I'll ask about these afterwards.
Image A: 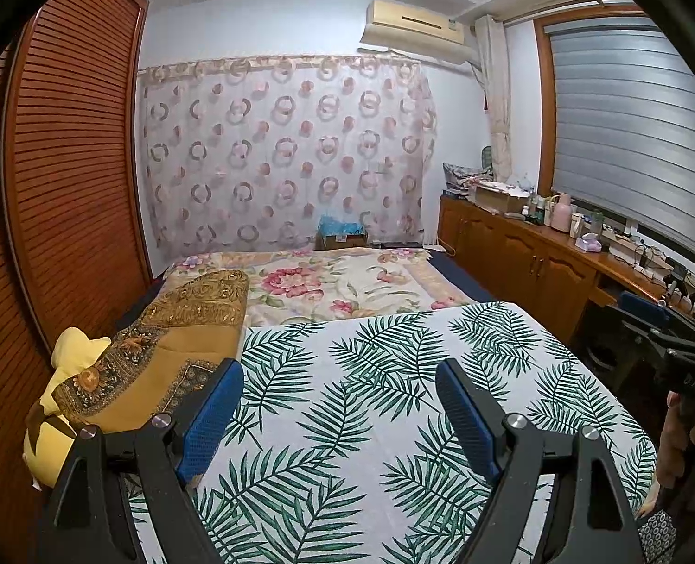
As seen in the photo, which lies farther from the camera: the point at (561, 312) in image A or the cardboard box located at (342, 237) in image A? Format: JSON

{"estimate": "cardboard box located at (342, 237) in image A"}

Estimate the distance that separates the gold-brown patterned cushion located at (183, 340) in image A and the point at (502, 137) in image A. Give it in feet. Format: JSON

{"estimate_ft": 7.8}

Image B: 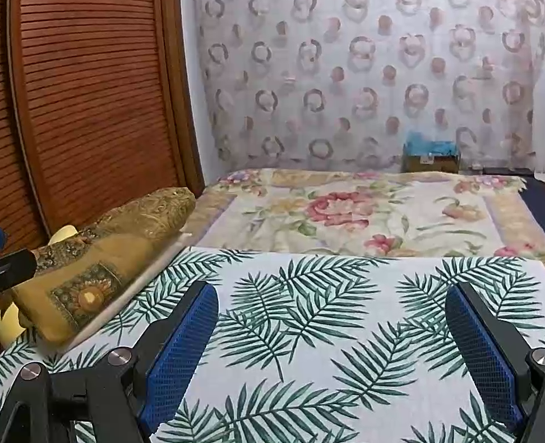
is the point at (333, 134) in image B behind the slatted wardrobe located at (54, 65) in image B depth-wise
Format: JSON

{"estimate": true}

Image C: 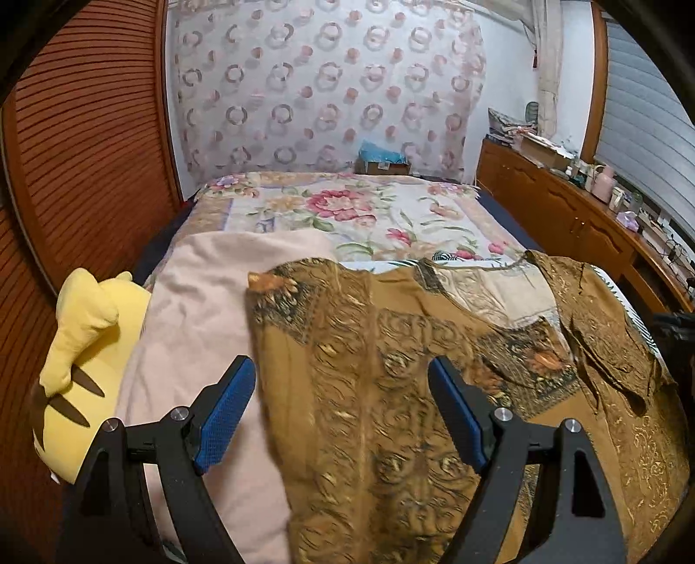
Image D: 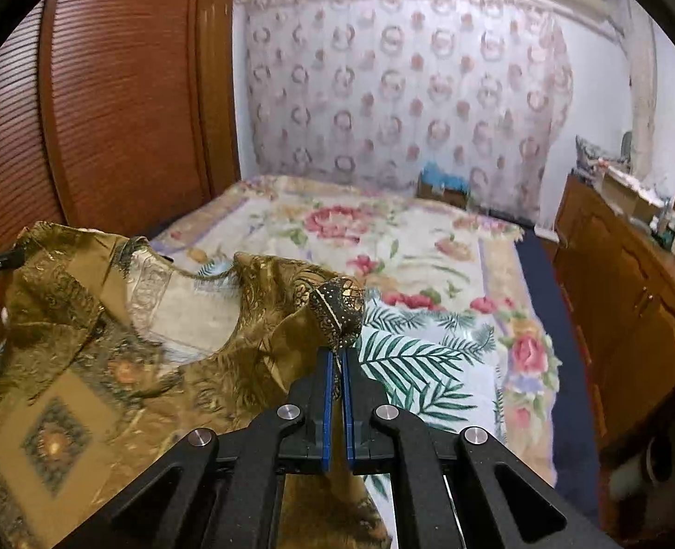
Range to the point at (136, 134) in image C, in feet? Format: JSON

{"estimate_ft": 1.8}

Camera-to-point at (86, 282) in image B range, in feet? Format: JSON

{"estimate_ft": 1.3}

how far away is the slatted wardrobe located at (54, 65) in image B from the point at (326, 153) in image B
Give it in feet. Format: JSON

{"estimate_ft": 5.6}

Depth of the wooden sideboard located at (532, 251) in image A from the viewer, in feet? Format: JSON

{"estimate_ft": 4.6}

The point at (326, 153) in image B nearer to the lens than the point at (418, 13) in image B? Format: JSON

{"estimate": false}

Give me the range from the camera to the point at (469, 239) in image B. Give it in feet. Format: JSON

{"estimate_ft": 3.0}

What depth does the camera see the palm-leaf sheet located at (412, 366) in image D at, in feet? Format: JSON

{"estimate_ft": 0.8}

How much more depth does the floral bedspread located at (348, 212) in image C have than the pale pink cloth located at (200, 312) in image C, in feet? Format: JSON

{"estimate_ft": 2.5}

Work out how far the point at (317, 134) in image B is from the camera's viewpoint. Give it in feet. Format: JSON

{"estimate_ft": 7.0}

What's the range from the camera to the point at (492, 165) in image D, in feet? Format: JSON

{"estimate_ft": 5.2}

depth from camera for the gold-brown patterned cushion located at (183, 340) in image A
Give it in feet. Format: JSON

{"estimate_ft": 1.1}

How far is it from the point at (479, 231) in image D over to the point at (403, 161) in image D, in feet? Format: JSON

{"estimate_ft": 3.1}

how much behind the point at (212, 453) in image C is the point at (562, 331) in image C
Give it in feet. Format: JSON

{"estimate_ft": 0.5}

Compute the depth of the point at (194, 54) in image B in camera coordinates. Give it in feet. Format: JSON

{"estimate_ft": 7.0}

